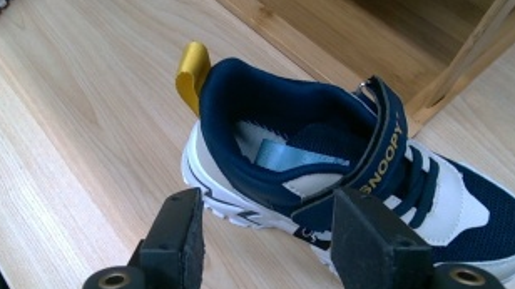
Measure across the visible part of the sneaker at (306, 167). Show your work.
Actual size ≈ 19.7 cm
Endpoints: (185, 152), (514, 195)
Size in pixels = √((514 - 185)² + (195 - 152)²) = 332 px
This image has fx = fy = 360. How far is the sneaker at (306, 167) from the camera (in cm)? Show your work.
Distance = focal length × actual size / size in pixels = 360 × 19.7 / 332 = 21.4 cm
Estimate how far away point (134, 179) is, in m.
0.28
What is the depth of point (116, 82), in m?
0.31
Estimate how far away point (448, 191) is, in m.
0.20
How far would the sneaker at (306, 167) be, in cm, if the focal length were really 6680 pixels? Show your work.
Distance = focal length × actual size / size in pixels = 6680 × 19.7 / 332 = 396.4 cm
